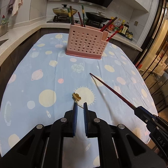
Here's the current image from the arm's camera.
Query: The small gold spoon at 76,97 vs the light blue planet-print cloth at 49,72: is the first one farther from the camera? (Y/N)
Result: N
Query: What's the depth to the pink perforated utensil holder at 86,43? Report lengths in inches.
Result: The pink perforated utensil holder at 86,43 appears at a camera distance of 12.4 inches.
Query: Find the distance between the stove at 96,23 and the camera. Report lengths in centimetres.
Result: Looking through the camera, the stove at 96,23 is about 83.1 centimetres away.
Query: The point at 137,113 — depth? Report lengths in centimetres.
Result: The depth of the point at 137,113 is 12.9 centimetres.
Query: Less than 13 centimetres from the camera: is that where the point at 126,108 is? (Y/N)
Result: N
